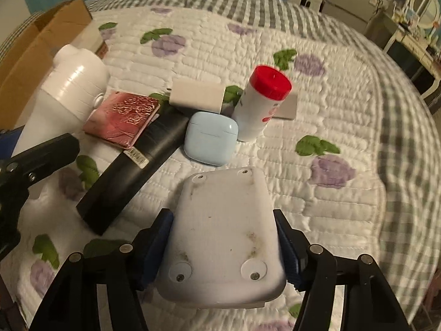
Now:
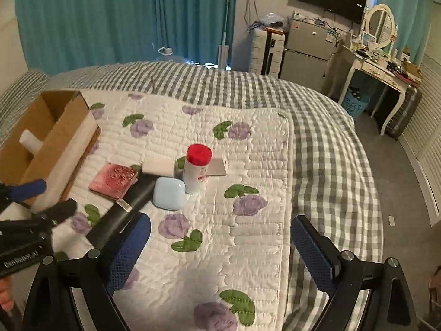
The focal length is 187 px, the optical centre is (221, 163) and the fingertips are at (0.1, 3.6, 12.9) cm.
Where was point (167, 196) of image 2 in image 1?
[208, 142]
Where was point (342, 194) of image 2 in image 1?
[427, 178]
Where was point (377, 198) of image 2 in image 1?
out of view
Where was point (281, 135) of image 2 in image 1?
[364, 82]
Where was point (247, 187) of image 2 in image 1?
[325, 143]
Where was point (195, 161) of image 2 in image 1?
[265, 89]
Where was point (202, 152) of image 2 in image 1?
[276, 78]
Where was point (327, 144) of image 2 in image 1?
[414, 111]
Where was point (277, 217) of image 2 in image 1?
[371, 197]
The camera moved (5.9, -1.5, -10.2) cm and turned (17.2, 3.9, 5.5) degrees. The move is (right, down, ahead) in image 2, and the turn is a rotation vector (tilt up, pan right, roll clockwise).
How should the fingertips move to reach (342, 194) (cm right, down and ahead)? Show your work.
In image 1: (427, 178)
Lens distortion: too large to triangulate
Depth ~ 22.0 cm
Right of the camera ~ 17.1 cm
Down from the camera ~ 4.4 cm
From the fingertips = (right, down, depth) - fingertips = (17.1, 4.4, 22.0) - (0.1, 3.6, 12.9) = (17.0, 0.8, 9.1) cm
Between the fingers? no
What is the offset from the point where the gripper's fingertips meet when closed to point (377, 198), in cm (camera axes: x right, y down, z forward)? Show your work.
In image 1: out of view, so can't triangulate
Depth ~ 21.3 cm
Right of the camera ~ 24.6 cm
Down from the camera ~ 5.6 cm
From the fingertips = (right, down, depth) - fingertips = (24.6, 5.6, 21.3) - (0.1, 3.6, 12.9) = (24.5, 2.0, 8.4) cm
Between the fingers? no
